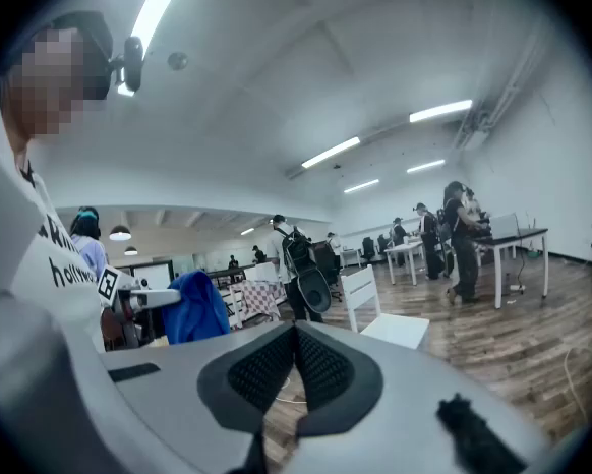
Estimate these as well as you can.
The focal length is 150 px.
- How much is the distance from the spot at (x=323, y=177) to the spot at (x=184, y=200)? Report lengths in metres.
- 4.12 metres.
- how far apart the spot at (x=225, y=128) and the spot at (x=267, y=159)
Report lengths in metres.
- 1.33 metres.
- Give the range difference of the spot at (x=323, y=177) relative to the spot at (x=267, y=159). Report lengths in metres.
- 1.25 metres.
